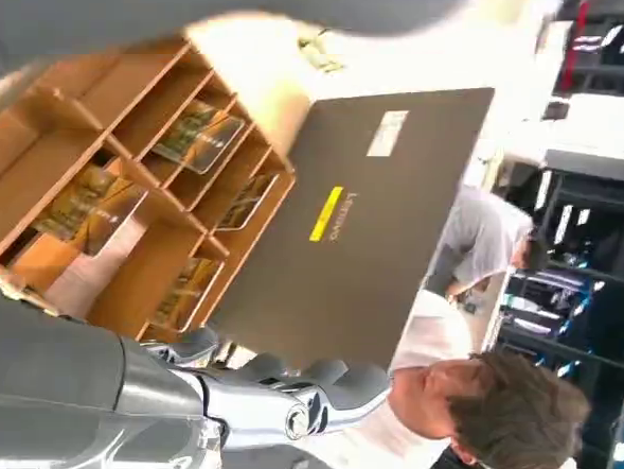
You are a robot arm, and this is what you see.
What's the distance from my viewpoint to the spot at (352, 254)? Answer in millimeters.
491 mm.

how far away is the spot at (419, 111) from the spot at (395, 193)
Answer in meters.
0.109 m.

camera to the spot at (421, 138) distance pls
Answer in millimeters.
522 mm.

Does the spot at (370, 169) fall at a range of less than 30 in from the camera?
Yes.

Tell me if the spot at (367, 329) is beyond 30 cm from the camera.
Yes.

